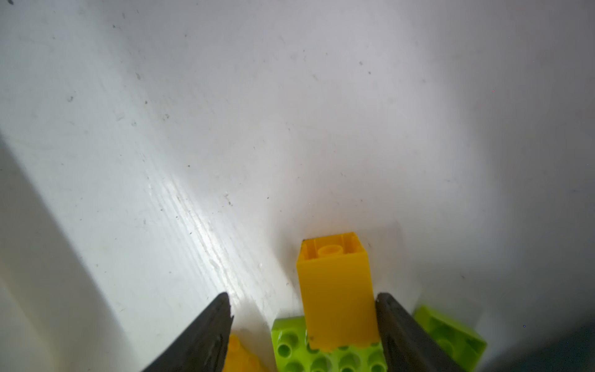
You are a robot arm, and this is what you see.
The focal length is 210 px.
Seen from the wrist camera, the yellow brick at (x=336, y=290) is offset from the fingertips by 17 mm right.
Measured from the fingertips, the lime brick at (x=290, y=351) is 47 mm away.
The depth of the yellow brick at (x=336, y=290) is 96 mm.
